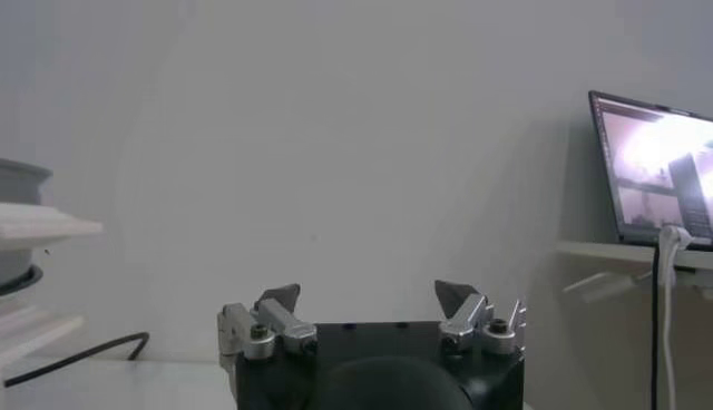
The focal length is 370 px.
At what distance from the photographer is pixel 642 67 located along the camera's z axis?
2.241ft

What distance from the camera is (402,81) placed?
0.597m

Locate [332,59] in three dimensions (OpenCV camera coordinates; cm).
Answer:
(-4.1, -23.6, 57.0)

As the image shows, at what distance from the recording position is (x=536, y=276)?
0.647 metres

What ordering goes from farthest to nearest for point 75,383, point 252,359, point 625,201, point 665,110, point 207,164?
point 665,110, point 625,201, point 207,164, point 75,383, point 252,359

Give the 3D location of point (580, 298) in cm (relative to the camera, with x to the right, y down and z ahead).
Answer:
(40.4, 15.7, 66.3)

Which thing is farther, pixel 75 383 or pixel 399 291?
pixel 399 291

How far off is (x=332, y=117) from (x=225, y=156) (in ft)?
0.559

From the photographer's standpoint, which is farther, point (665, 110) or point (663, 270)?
point (665, 110)

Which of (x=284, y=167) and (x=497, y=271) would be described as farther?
(x=497, y=271)

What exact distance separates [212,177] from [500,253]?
19.05 inches

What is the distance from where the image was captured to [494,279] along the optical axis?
62.8cm

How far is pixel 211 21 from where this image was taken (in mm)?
530

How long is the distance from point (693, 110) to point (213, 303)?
94.2 cm

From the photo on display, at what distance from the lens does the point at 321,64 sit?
565 millimetres

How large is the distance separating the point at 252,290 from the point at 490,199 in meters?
0.416

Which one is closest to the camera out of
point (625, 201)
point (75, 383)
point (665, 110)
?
point (75, 383)

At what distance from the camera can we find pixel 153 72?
0.516 meters

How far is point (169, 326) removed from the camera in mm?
504

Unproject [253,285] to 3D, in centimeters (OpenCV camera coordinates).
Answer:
(-15.4, 10.7, 53.3)

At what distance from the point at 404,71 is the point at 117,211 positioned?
18.73 inches

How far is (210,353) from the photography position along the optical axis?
51.0 cm

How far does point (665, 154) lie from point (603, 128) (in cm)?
13.1
